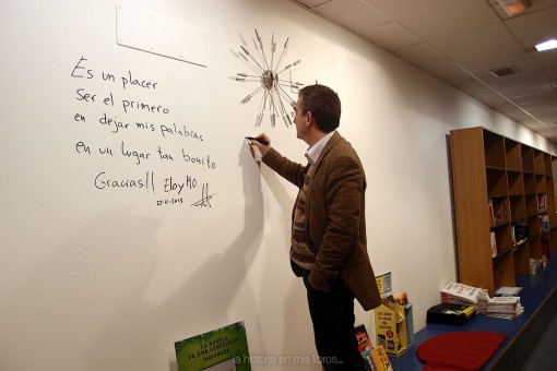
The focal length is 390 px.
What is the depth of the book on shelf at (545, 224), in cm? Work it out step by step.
Edges: (544, 214), (546, 231)
Physical span ≈ 24.6 cm
Apparent span = √((546 − 544)² + (231 − 214)²) = 17 px
Distance from the camera = focal length × physical span / apparent span = 390 × 24.6 / 17 = 564.4 cm
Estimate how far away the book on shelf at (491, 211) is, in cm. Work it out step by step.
Edges: (490, 199), (493, 226)
Physical span ≈ 26.1 cm
Apparent span = √((493 − 490)² + (226 − 199)²) = 27 px
Distance from the camera = focal length × physical span / apparent span = 390 × 26.1 / 27 = 377.0 cm
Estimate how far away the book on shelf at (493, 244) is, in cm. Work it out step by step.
Edges: (492, 231), (495, 257)
Physical span ≈ 25.4 cm
Apparent span = √((495 − 492)² + (257 − 231)²) = 26 px
Distance from the camera = focal length × physical span / apparent span = 390 × 25.4 / 26 = 381.0 cm
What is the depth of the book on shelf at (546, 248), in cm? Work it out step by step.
Edges: (545, 238), (547, 258)
Physical span ≈ 28.3 cm
Apparent span = √((547 − 545)² + (258 − 238)²) = 20 px
Distance from the camera = focal length × physical span / apparent span = 390 × 28.3 / 20 = 551.9 cm
